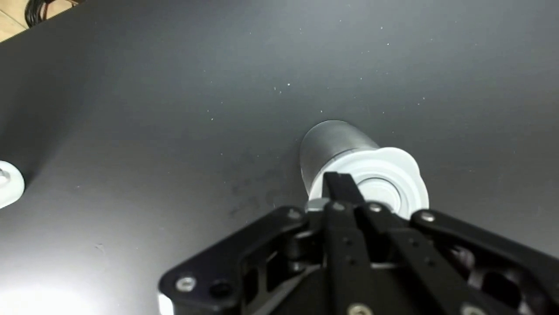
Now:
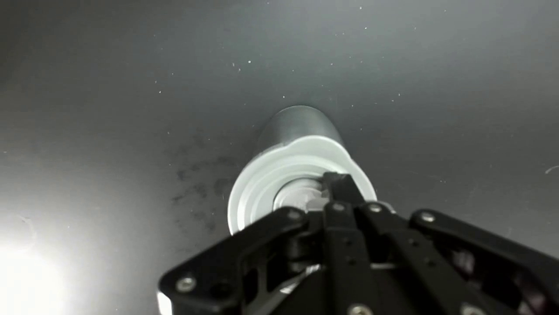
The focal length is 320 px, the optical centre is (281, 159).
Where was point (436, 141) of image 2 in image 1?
[461, 135]
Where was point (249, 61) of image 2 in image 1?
[288, 84]
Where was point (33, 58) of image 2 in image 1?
[100, 102]
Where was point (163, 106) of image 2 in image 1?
[216, 131]
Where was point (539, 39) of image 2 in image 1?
[542, 37]
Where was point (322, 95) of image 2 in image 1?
[355, 106]
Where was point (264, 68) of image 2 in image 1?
[302, 89]
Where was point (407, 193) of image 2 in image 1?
[440, 186]
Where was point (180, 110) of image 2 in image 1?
[230, 133]
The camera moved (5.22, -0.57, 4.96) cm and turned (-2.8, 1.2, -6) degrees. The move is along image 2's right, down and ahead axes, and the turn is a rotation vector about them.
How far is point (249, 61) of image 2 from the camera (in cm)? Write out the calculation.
Match in image 1: (288, 84)
Lens distortion: small
With the camera's turn undone = (288, 84) rotated by (2.8, -1.2, 6) degrees = (290, 68)
Parallax in x = 290 − 249 = 41 px
Pixels from centre = 290 − 281 = 9 px
Depth = (focal length × move right − pixels from centre × move ahead) ÷ parallax = (320 × 5.22 − 9 × 4.96) ÷ 41 = (1670.4 − 44.64) ÷ 41 = 1625.76 ÷ 41 = 39.7 cm
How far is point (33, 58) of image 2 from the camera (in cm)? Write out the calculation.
Match in image 1: (100, 102)
Lens distortion: small
With the camera's turn undone = (100, 102) rotated by (2.8, -1.2, 6) degrees = (97, 65)
Parallax in x = 97 − 33 = 64 px
Pixels from centre = 97 − 281 = -184 px
Depth = (focal length × move right − pixels from centre × move ahead) ÷ parallax = (320 × 5.22 − (-184) × 4.96) ÷ 64 = (1670.4 − (-912.64)) ÷ 64 = 2583.04 ÷ 64 = 40.4 cm
